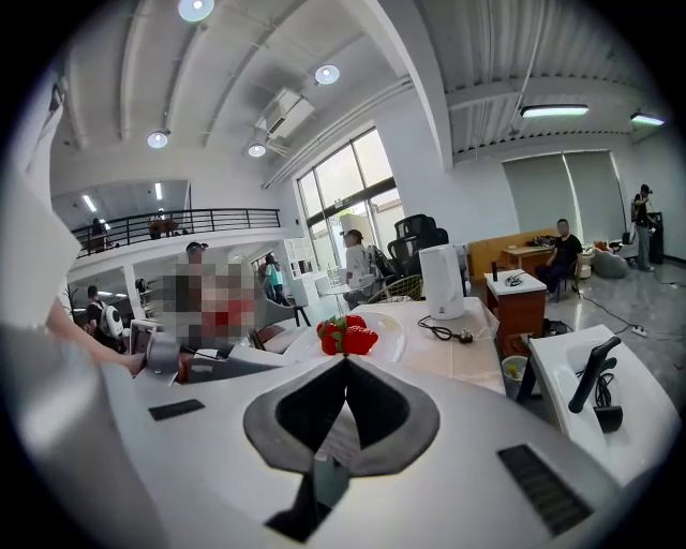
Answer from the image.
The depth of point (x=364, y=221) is 388.7 centimetres.
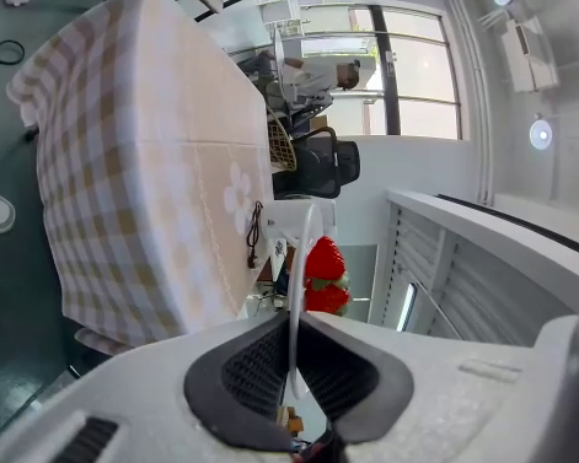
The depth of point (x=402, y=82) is 301.5 centimetres.
